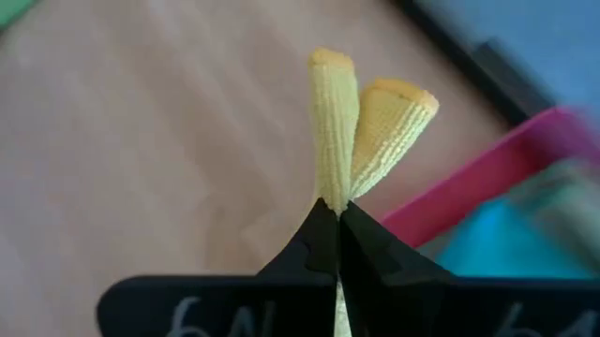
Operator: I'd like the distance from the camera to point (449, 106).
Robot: about 27.4 centimeters
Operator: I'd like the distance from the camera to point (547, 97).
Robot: about 26.7 centimeters
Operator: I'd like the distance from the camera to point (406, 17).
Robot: about 28.9 centimeters
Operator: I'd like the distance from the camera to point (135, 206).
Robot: about 28.6 centimeters
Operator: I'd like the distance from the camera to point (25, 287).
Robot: about 28.4 centimeters
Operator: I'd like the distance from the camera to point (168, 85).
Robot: about 30.2 centimeters
